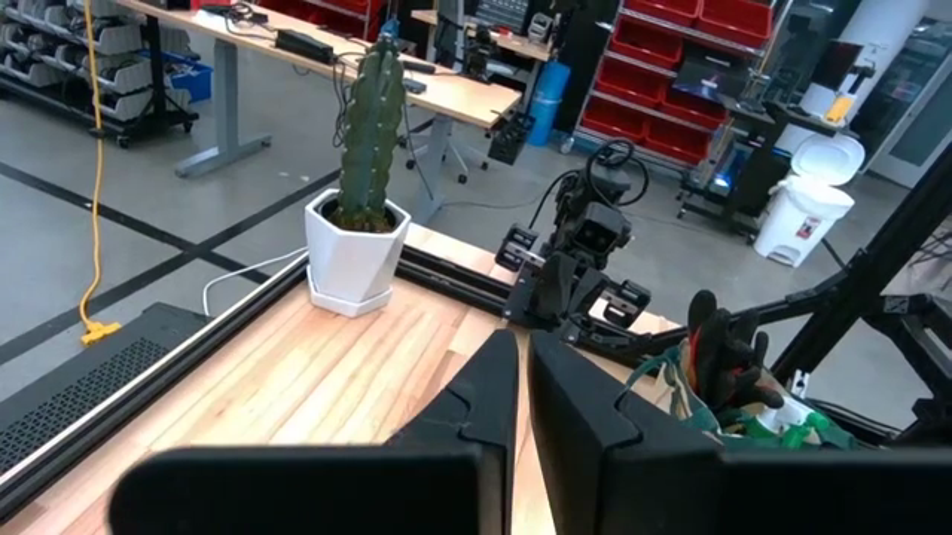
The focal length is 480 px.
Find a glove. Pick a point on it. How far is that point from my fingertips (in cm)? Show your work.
Where the fingertips would meet: pixel (524, 355), depth ≈ 11.0 cm
Glove: pixel (722, 363), depth ≈ 54.4 cm
Forward = object depth − fingertip depth = 54.4 − 11.0 = 43.4 cm
Right of the fingertips ≈ 26.5 cm
Down from the fingertips ≈ 8.5 cm
Total distance = √(forward² + right² + down²) = √(43.4² + 26.5² + 8.5²) = 51.6 cm
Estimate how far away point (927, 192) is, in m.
0.541
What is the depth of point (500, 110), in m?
2.148
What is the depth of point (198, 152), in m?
2.758
